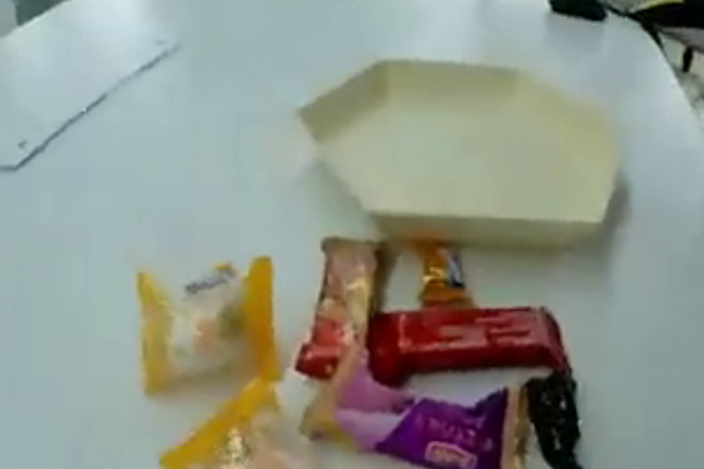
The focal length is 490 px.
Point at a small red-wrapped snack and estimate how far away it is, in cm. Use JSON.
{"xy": [421, 342], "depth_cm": 20.5}
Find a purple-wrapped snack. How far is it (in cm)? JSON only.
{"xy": [472, 442], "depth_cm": 17.4}
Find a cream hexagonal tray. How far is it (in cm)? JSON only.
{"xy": [454, 152], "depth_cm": 32.0}
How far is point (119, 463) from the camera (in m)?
0.17
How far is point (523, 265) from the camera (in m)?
0.26
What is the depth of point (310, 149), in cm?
32.1
